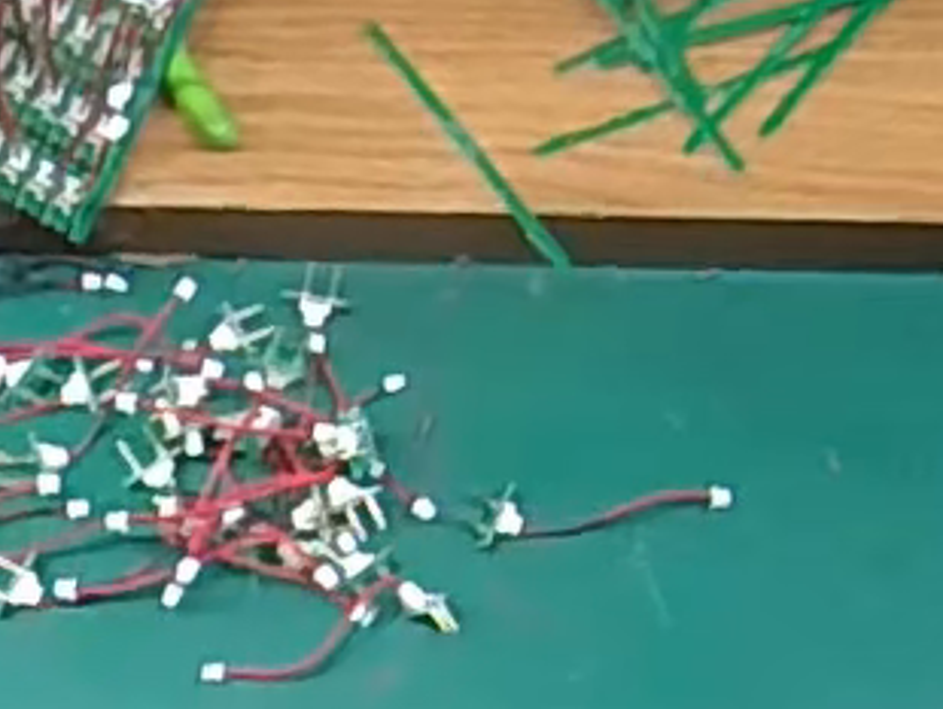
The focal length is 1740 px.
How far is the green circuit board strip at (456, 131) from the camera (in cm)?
43.5
